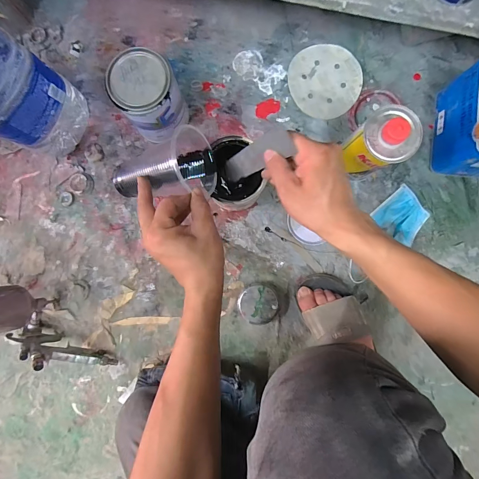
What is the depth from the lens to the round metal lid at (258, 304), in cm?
61.2
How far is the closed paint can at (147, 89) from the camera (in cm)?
55.9
